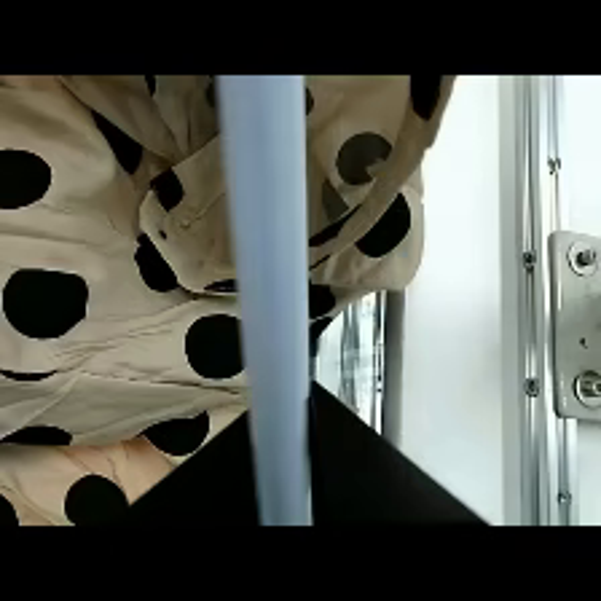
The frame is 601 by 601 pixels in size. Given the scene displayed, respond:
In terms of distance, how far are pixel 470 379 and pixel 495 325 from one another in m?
0.03

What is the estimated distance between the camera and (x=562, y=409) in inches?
12.57

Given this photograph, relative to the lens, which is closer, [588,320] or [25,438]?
[25,438]

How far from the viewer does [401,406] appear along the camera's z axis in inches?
12.30

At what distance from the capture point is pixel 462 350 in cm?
32.5

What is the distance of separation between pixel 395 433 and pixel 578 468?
100 mm

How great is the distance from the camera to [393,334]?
0.32 metres

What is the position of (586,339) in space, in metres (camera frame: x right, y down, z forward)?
(0.155, 0.014, 0.326)

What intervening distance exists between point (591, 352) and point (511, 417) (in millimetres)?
52

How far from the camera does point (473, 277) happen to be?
13.07 inches

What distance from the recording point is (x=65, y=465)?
244 millimetres

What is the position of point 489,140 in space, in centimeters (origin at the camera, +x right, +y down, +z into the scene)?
(11.2, -9.2, 34.6)

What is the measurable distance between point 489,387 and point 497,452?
0.03 meters

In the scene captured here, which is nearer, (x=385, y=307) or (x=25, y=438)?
(x=25, y=438)

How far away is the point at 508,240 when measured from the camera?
13.26 inches

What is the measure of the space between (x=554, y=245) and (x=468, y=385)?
8.4 cm

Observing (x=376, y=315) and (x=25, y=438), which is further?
(x=376, y=315)

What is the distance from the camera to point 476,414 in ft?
1.06

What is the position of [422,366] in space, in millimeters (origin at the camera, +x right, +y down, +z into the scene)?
(70, 27, 317)

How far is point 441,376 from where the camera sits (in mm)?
319

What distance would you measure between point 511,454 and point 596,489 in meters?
0.05
